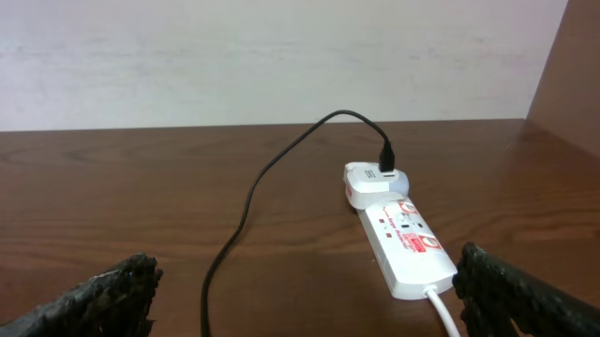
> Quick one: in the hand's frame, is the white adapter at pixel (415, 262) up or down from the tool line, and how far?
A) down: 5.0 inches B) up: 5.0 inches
A
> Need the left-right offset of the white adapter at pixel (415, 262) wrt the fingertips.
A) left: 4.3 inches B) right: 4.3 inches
B
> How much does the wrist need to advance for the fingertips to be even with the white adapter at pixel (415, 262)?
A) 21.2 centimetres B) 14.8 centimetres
B
